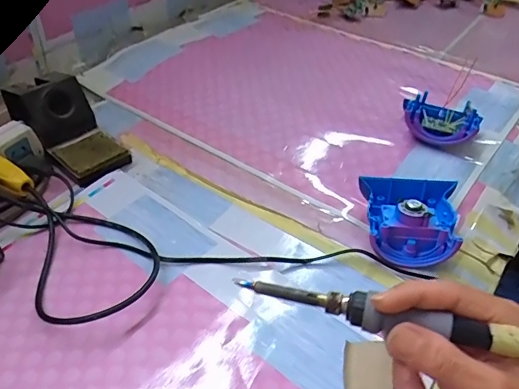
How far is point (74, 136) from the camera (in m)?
0.497
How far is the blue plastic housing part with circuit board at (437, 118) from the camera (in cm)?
54.9
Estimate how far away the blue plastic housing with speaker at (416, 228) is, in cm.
45.1
